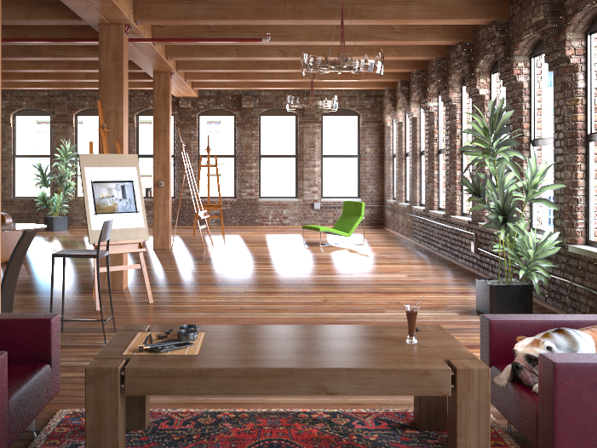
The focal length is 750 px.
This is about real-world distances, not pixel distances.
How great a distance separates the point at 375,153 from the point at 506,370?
1436cm

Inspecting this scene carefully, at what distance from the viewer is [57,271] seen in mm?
10259

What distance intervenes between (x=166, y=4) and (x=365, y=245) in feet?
22.2

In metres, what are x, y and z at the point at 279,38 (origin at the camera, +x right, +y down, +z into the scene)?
(-0.25, -2.50, 10.02)

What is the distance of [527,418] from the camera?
3600 millimetres

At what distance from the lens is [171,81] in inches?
517

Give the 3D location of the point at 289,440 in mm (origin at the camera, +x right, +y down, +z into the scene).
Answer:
(-51, 1102, 3951)

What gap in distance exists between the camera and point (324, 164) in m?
18.1

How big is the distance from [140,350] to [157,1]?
234 inches

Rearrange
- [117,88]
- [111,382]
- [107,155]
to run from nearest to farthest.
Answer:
[111,382] < [107,155] < [117,88]

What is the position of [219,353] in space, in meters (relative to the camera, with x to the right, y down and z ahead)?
(-0.37, 0.60, 3.55)

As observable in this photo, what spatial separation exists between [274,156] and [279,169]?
0.33 metres

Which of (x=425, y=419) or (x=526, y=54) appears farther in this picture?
(x=526, y=54)

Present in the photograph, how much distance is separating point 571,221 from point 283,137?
11271mm

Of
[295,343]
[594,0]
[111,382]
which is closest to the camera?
[111,382]

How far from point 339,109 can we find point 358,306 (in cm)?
1078

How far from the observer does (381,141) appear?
59.0 ft

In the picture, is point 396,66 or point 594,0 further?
point 396,66

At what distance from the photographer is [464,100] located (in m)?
11.5

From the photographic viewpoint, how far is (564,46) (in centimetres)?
717

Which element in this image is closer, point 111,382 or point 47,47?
point 111,382

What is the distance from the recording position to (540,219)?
27.9 feet

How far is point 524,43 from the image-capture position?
8400mm
